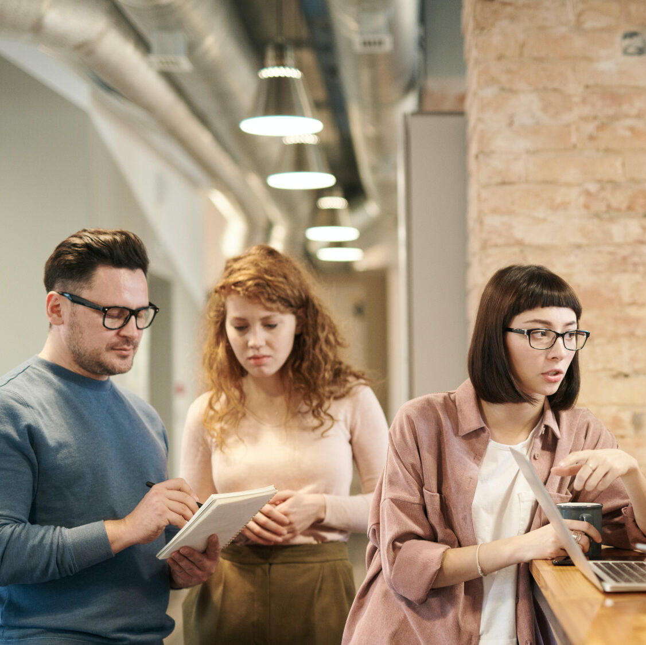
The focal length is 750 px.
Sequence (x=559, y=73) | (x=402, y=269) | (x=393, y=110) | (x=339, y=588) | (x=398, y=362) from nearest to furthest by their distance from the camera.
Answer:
(x=339, y=588)
(x=559, y=73)
(x=402, y=269)
(x=393, y=110)
(x=398, y=362)

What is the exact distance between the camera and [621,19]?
262cm

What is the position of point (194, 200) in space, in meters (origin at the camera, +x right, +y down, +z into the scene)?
(-1.40, -1.33, 8.21)

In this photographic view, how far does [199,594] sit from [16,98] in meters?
3.51

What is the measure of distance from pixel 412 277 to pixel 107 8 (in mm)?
1984

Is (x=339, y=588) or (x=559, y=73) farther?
(x=559, y=73)

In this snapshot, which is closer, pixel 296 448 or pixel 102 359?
pixel 102 359

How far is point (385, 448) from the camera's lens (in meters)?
2.26

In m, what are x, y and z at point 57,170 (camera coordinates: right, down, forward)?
(-1.65, -0.94, 4.67)

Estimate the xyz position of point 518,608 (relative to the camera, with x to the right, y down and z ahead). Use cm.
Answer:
(43, 62, 164)

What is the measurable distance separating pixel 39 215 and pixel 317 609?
332cm

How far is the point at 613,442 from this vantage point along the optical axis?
1.82 metres

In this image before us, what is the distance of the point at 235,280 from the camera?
220 cm

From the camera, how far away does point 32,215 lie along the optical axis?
14.9 ft

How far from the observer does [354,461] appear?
2.36 meters

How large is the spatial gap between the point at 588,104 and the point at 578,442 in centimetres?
136

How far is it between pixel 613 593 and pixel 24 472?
1.19 meters

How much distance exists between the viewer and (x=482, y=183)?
2.61 meters

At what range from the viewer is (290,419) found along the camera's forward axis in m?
2.24

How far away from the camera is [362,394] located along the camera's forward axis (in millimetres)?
2312

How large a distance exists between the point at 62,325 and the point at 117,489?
412 mm

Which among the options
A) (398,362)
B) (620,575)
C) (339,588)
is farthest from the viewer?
(398,362)

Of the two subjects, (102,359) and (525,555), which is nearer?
(525,555)
